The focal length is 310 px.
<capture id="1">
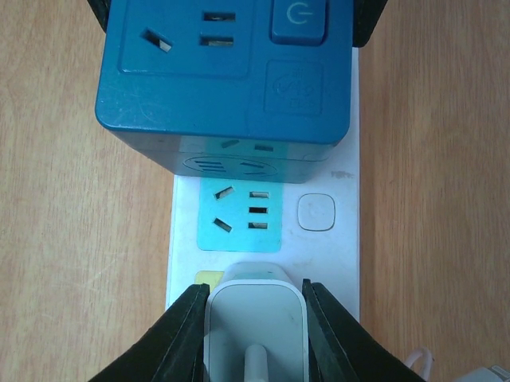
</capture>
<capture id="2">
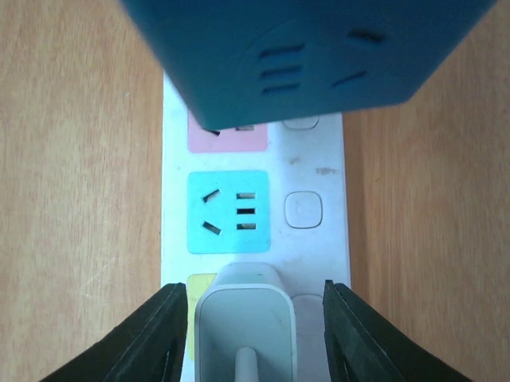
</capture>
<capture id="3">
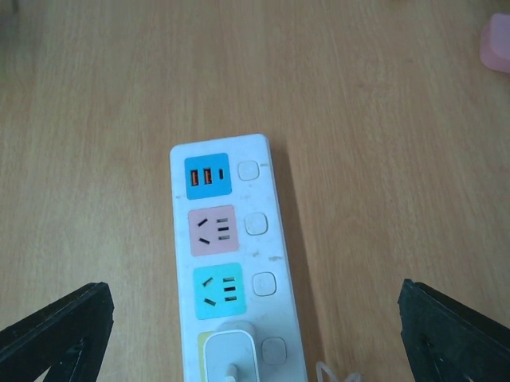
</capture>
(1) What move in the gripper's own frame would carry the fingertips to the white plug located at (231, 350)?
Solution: Left 1.2 cm, down 7.5 cm and forward 3.8 cm
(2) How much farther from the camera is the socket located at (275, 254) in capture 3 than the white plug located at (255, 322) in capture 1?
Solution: 13.7 cm
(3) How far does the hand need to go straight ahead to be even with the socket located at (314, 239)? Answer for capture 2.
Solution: About 3.5 cm
